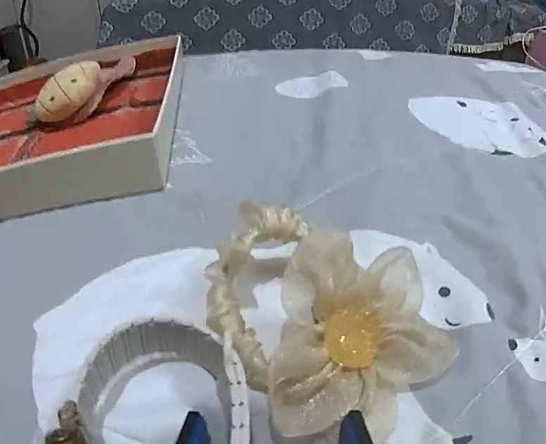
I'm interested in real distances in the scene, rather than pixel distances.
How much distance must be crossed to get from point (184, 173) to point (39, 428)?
16.0 centimetres

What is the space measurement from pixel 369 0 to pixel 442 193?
1.456 meters

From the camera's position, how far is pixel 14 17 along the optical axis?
2.723m

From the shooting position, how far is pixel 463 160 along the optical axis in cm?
24.5

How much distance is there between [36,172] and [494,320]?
0.762ft

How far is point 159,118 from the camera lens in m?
0.233

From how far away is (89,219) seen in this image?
21.8cm

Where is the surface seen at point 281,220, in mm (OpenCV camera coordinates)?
(3, -1, 158)

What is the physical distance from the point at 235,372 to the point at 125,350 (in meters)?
0.043

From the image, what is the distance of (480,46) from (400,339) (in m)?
1.795

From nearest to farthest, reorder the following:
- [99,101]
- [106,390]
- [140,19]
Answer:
[106,390] → [99,101] → [140,19]

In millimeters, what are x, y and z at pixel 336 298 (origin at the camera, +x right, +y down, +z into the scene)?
(19, 23, 130)

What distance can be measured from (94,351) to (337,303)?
3.20 inches

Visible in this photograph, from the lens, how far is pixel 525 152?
257 mm

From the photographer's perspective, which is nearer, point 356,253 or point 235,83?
point 356,253

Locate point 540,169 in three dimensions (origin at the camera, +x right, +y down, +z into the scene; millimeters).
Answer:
(169, -41, 241)

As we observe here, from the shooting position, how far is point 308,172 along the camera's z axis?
0.774ft

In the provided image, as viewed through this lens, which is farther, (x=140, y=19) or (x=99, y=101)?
(x=140, y=19)

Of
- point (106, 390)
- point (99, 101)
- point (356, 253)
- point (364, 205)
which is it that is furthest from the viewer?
point (99, 101)

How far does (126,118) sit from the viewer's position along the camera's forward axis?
1.047 ft

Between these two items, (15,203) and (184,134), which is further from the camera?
(184,134)

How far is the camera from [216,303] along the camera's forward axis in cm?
14.8

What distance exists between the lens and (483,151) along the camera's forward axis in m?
0.255
